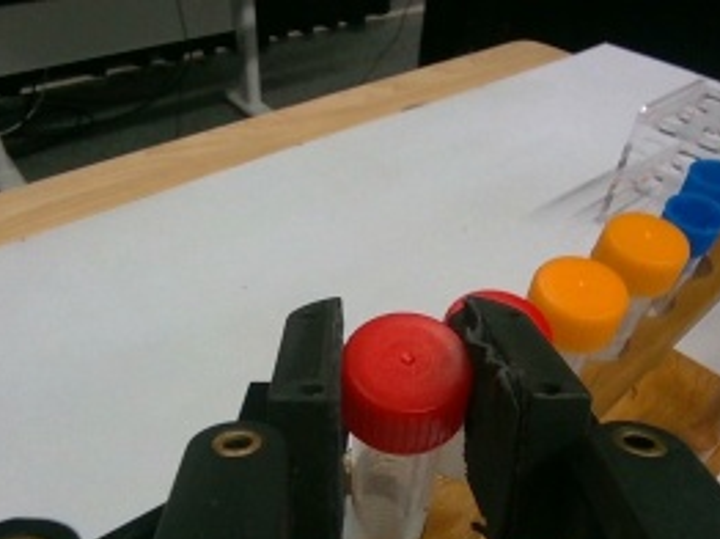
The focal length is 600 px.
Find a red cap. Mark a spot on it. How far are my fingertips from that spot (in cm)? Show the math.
Where the fingertips would meet: pixel (397, 370), depth ≈ 11.4 cm
Red cap: pixel (405, 358), depth ≈ 9.3 cm
Forward = object depth - fingertip depth = 9.3 - 11.4 = -2.1 cm
Right of the fingertips ≈ 0.0 cm
Down from the fingertips ≈ -0.3 cm
Total distance = √(forward² + right² + down²) = √((-2.1)² + 0.0² + (-0.3)²) = 2.1 cm
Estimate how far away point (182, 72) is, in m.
2.076
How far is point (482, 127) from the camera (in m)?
0.475
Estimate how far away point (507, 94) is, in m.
0.525
